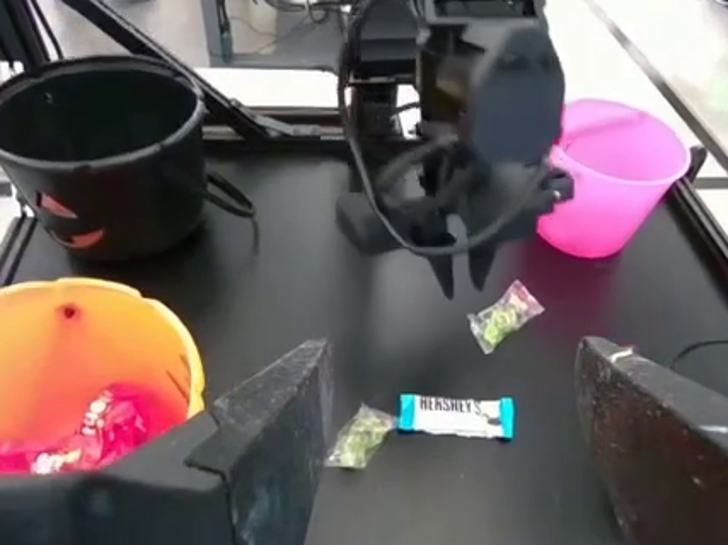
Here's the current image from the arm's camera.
Point to a blue-and-white bar.
Answer: (x=459, y=416)
